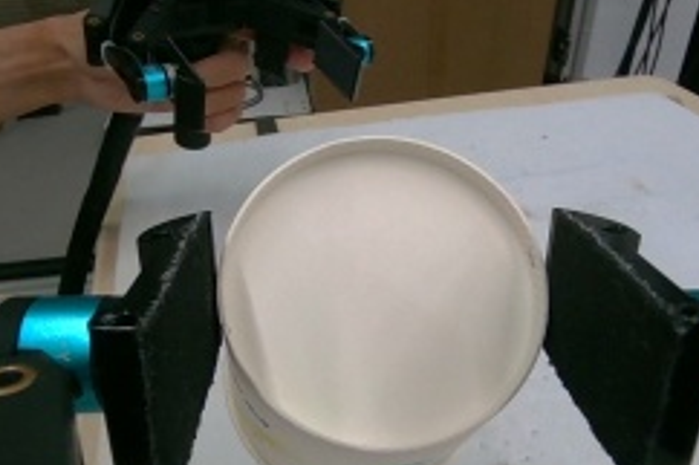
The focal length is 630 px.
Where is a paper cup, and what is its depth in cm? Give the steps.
Pixel: (385, 293)
Opposite edges: (223, 320), (544, 320)
Size in the image = 544 - 223 = 321 px
True size ≈ 5.2 cm
Depth = focal length · true size / size in the image = 630 · 5.2 / 321 = 10.2 cm
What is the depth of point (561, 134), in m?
0.542
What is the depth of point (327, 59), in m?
0.322
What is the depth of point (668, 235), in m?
0.409
